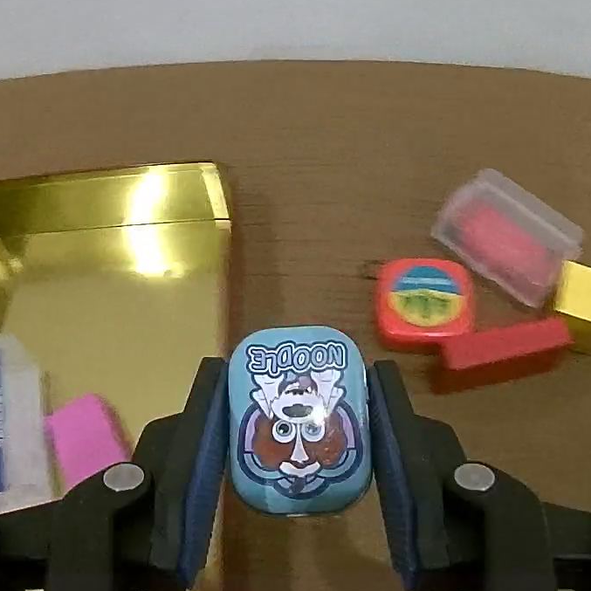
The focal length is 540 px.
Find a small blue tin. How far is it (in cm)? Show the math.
Position in the image: (300, 435)
Opposite edges: (229, 424), (368, 418)
Size in the image = sqrt((368 - 229)^2 + (424 - 418)^2) = 139 px
Physical size: about 2.7 cm
Depth = focal length * physical size / size in the image = 540 * 2.7 / 139 = 10.5 cm
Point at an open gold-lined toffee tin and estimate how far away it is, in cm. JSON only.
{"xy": [94, 281], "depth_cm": 29.0}
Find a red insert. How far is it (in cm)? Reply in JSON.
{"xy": [508, 239], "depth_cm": 27.6}
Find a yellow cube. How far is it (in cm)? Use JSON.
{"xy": [588, 296], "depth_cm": 23.7}
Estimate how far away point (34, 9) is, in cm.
38.7
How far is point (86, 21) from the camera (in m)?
0.400
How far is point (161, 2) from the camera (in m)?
0.389
